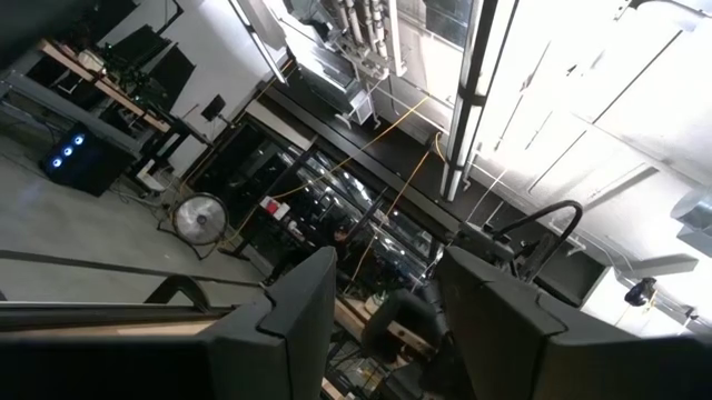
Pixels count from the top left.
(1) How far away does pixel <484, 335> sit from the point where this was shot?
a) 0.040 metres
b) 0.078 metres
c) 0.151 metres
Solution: b) 0.078 metres
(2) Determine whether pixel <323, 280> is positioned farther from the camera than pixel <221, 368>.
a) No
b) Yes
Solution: b) Yes
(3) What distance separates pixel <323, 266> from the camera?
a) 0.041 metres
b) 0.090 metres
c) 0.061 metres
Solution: b) 0.090 metres
